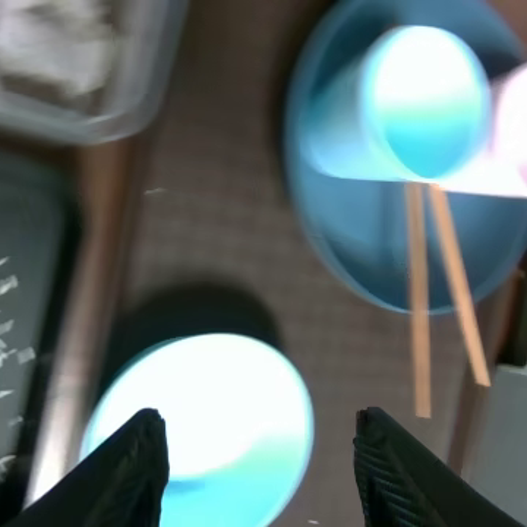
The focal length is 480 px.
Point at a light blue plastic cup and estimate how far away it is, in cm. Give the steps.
Position in the image: (395, 122)
Endpoints: (311, 103), (489, 103)
Span in the image = 489 - 311 = 178 px
Real span ≈ 9.5 cm
Distance = focal length × real span / span in the image = 480 × 9.5 / 178 = 25.6 cm
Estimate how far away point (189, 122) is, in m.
0.274
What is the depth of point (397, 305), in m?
0.285
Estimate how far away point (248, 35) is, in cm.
28.5
